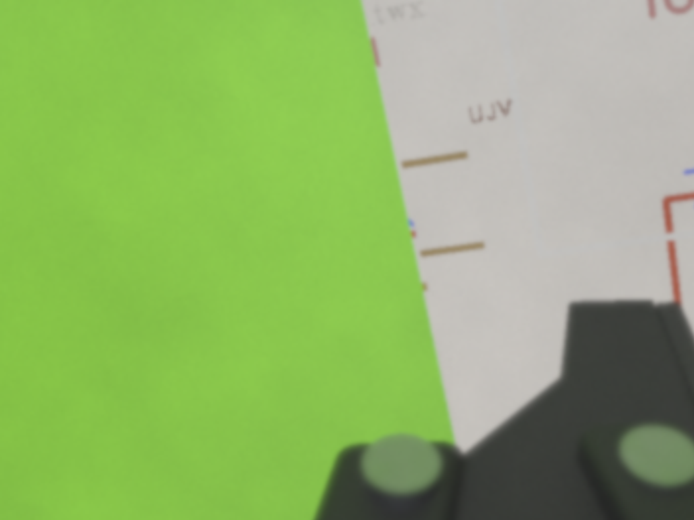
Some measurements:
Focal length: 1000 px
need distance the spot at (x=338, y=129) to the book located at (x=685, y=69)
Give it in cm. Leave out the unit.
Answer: 6.0
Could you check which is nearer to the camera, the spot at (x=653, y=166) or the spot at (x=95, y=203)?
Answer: spot at (x=653, y=166)
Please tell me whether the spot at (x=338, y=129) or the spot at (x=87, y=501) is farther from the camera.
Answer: spot at (x=87, y=501)
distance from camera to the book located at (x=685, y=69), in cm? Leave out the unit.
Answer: 15.5
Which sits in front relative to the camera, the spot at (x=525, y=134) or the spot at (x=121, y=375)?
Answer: spot at (x=525, y=134)
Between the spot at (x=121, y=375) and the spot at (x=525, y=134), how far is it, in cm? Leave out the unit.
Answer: 9.9
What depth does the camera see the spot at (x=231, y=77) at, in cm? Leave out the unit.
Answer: 17.9
